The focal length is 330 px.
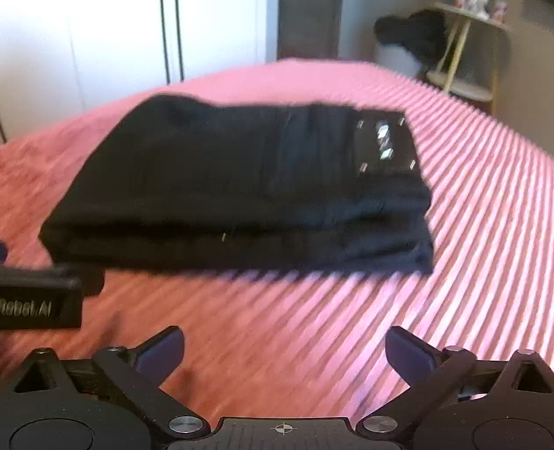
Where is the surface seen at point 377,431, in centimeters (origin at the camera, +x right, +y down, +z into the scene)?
(1.9, 3.9, 5.3)

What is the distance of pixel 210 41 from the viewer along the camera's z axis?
1333mm

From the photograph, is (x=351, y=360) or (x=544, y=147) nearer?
(x=351, y=360)

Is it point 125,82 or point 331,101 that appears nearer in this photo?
point 331,101

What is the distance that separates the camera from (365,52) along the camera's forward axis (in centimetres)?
231.4

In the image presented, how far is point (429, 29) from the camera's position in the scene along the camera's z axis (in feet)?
5.14

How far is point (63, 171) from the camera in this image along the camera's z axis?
14.70 inches

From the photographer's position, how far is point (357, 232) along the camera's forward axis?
262 millimetres

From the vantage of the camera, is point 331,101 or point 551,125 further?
point 551,125

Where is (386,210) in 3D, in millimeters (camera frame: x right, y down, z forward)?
(90, -13, 265)

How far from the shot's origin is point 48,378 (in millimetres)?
68

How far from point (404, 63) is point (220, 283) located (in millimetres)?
1951

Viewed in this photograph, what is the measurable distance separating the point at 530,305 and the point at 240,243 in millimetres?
263

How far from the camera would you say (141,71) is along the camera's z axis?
1236mm

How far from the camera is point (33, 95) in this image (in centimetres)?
97.4

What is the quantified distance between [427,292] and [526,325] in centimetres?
9.7

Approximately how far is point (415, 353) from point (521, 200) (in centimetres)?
37.1
